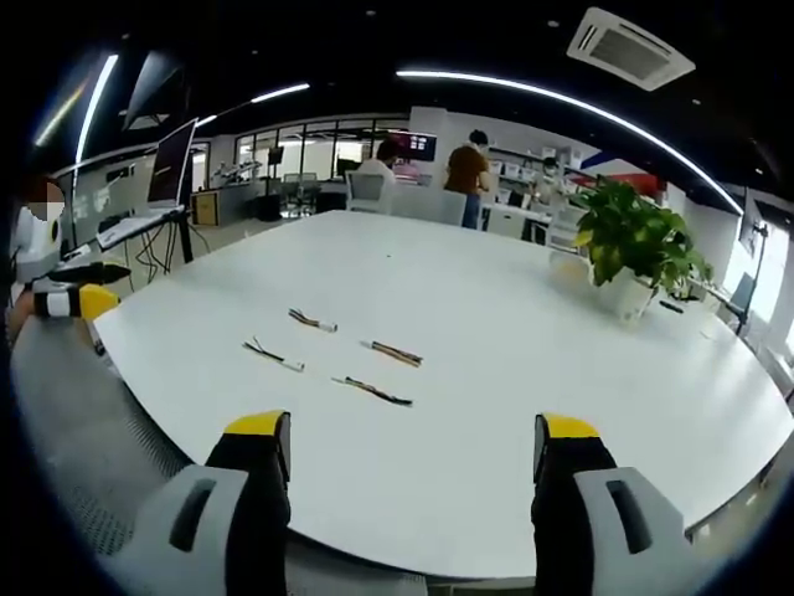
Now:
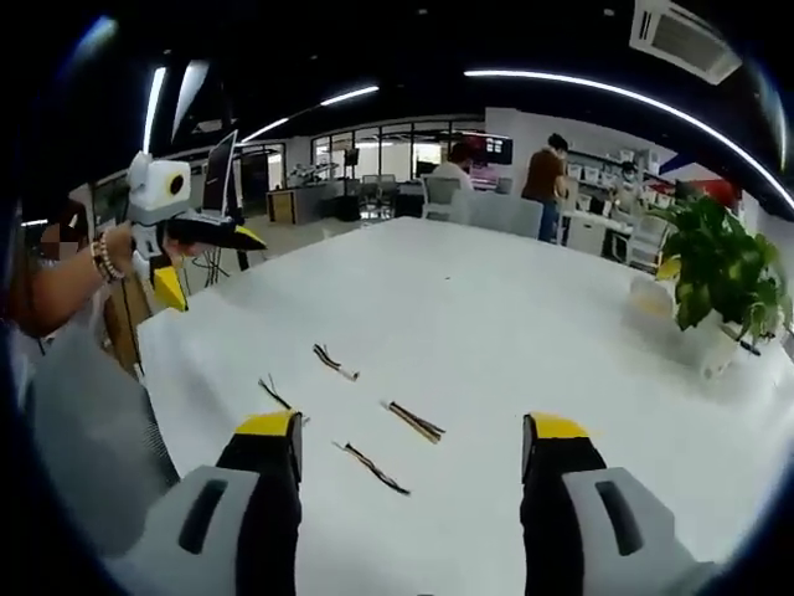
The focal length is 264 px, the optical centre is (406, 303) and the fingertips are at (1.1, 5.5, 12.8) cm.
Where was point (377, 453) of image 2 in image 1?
[373, 380]
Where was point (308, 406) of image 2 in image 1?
[298, 355]
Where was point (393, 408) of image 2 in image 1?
[375, 346]
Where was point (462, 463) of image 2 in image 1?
[444, 378]
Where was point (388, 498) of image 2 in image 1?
[395, 411]
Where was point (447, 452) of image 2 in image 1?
[430, 372]
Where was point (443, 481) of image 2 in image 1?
[434, 392]
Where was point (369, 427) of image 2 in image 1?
[358, 362]
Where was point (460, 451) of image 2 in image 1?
[441, 371]
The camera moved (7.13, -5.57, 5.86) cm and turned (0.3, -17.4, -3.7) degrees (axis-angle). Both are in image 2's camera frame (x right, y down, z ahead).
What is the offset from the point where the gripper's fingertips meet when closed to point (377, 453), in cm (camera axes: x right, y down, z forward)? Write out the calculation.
Match in image 1: (373, 380)
Lens distortion: significant, but it mostly cancels in the depth
With the camera's turn undone = (373, 380) rotated by (-0.3, 17.4, 3.7) degrees = (449, 382)
Disparity in x = 449 - 377 = 72 px
Pixels from centre = 449 - 406 = 43 px
Depth = (focal length * move right - pixels from centre * move ahead) / disparity = (264 * 7.13 - 43 * 5.86) / 72 = (1882.32 - 251.98) / 72 = 1630.34 / 72 = 22.6 cm
Right of the camera: about -2.8 cm
Down from the camera: about 14.6 cm
From the fingertips = (right, down, depth) - fingertips = (-2.8, 14.6, 22.6) - (1.1, 5.5, 12.8) = (-3.9, 9.1, 9.8) cm
Between the fingers? no
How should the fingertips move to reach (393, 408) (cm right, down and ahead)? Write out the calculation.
Match in image 1: (375, 346)
Lens distortion: small
With the camera's turn undone = (375, 346) rotated by (-0.3, 17.4, 3.7) degrees = (453, 348)
Disparity in x = 453 - 393 = 60 px
Pixels from centre = 453 - 406 = 47 px
Depth = (focal length * move right - pixels from centre * move ahead) / disparity = (264 * 7.13 - 47 * 5.86) / 60 = (1882.32 - 275.42) / 60 = 1606.9 / 60 = 26.8 cm
Right of the camera: about -1.3 cm
Down from the camera: about 11.2 cm
From the fingertips = (right, down, depth) - fingertips = (-1.3, 11.2, 26.8) - (1.1, 5.5, 12.8) = (-2.4, 5.7, 14.0) cm
Between the fingers? no
